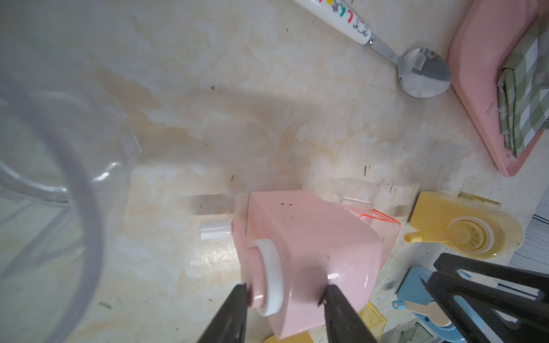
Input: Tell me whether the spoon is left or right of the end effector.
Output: right
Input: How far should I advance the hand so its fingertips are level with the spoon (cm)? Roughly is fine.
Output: 13
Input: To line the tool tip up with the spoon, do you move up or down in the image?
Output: up
